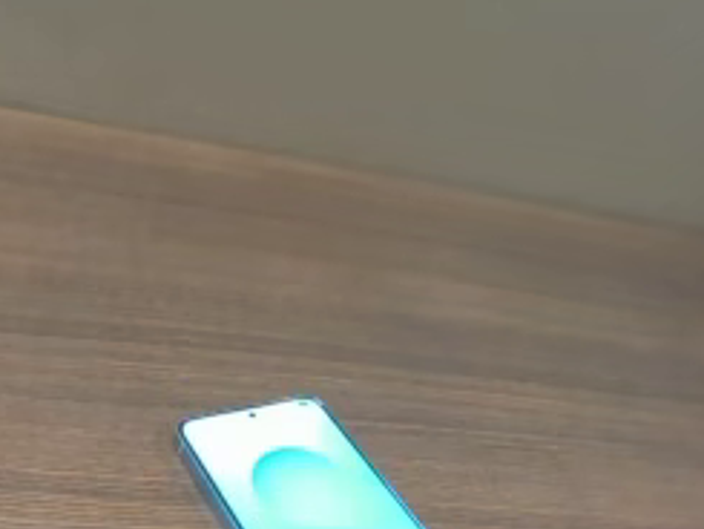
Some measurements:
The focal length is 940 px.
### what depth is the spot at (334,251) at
546 mm.

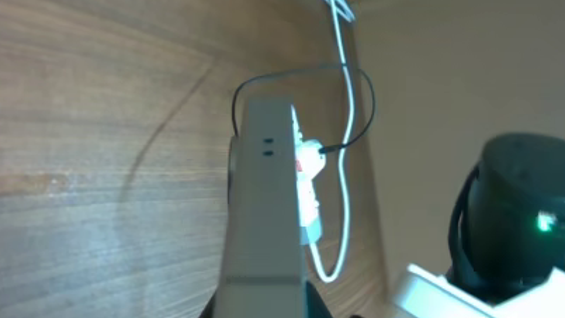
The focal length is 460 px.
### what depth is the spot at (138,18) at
447 mm.

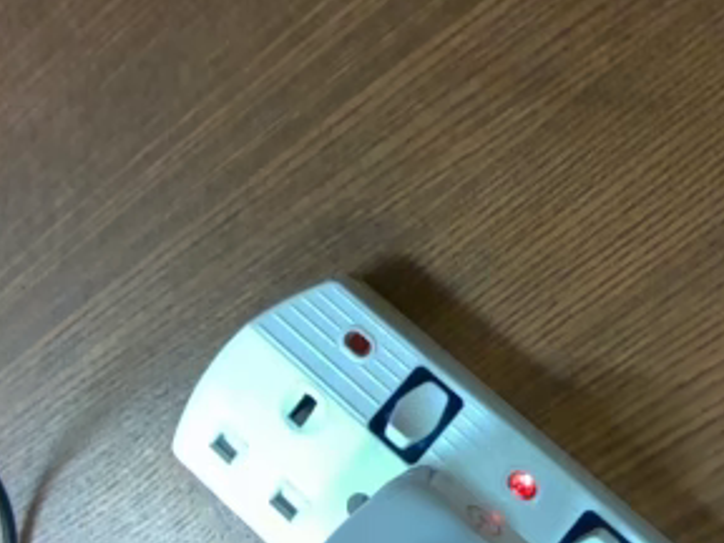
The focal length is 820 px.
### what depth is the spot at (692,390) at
194 mm.

